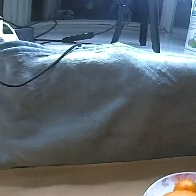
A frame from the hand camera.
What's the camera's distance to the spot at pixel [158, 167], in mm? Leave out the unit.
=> 357
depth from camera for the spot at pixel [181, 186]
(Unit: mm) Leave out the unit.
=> 277
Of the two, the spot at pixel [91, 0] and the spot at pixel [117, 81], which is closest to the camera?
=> spot at pixel [117, 81]
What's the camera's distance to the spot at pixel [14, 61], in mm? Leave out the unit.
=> 302
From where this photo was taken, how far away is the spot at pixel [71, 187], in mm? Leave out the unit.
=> 334
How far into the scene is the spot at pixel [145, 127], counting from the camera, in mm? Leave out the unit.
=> 336
